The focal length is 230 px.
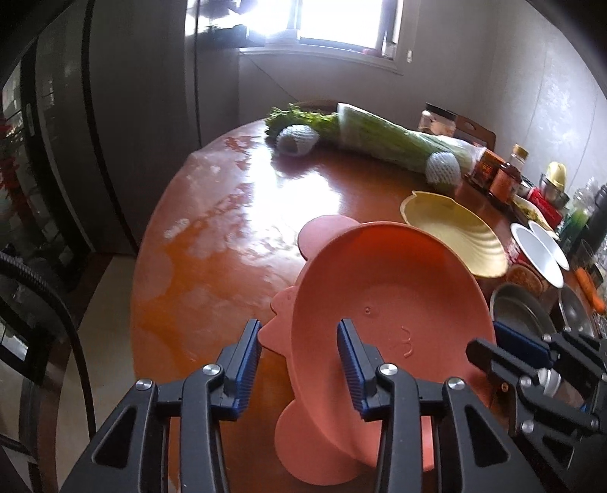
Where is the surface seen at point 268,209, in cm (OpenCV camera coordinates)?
(-3.5, -5.9, 24.0)

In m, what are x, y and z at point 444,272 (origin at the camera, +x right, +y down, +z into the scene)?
(0.107, 0.006, 0.150)

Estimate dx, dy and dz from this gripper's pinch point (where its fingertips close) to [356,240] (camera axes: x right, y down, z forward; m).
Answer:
(0.037, -0.052, 0.023)

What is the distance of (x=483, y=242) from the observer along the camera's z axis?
0.232m

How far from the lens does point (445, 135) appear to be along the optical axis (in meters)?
0.443

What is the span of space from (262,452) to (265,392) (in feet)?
0.127

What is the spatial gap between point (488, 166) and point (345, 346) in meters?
0.523

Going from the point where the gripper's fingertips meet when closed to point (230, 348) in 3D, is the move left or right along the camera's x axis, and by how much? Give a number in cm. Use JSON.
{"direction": "left", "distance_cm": 3.1}

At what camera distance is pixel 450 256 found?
15.0cm

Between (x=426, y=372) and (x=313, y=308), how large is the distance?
0.087m

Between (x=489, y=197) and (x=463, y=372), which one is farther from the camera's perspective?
(x=489, y=197)

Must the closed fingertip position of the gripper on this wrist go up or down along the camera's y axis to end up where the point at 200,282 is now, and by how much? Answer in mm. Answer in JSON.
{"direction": "up", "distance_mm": 21}

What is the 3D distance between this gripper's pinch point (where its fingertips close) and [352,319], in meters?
0.034

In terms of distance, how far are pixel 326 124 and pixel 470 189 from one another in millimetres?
333

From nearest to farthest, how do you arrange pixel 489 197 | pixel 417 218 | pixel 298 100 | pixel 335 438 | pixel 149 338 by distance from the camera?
pixel 335 438 < pixel 149 338 < pixel 417 218 < pixel 489 197 < pixel 298 100

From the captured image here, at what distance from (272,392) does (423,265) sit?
137 millimetres

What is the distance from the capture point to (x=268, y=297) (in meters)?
0.168

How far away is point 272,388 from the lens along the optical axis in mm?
125

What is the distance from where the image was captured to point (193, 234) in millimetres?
205

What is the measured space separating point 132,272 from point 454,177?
1.377 metres

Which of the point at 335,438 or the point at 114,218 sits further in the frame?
the point at 114,218

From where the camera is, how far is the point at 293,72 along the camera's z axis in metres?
0.941

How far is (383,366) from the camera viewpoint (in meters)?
0.078

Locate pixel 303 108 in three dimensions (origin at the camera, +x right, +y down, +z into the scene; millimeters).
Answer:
(9, -815, 1011)

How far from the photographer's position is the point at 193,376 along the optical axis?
0.072 m

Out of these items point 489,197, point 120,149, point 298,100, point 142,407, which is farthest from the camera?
point 298,100

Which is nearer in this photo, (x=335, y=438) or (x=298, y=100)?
(x=335, y=438)
